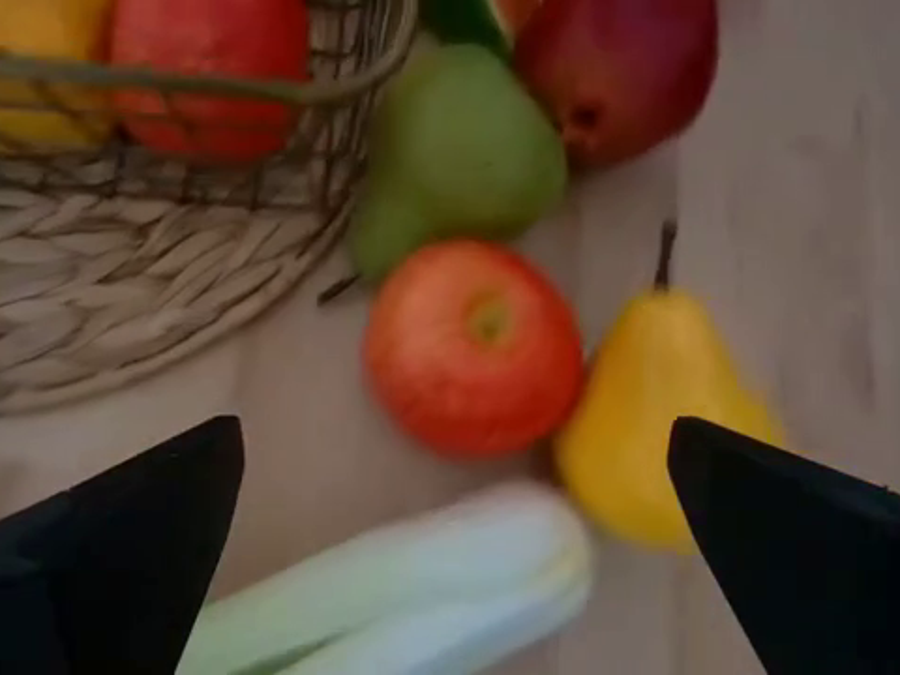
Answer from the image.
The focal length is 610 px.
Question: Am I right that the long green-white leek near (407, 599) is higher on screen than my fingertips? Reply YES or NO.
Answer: NO.

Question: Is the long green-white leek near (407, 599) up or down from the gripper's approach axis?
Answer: Down.

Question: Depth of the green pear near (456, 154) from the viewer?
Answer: 20.6 cm.

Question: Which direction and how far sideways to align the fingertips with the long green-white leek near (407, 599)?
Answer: Left by 1.1 cm.

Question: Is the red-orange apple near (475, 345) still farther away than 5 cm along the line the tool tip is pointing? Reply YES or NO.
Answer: YES.

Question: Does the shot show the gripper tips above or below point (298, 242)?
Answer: Below.

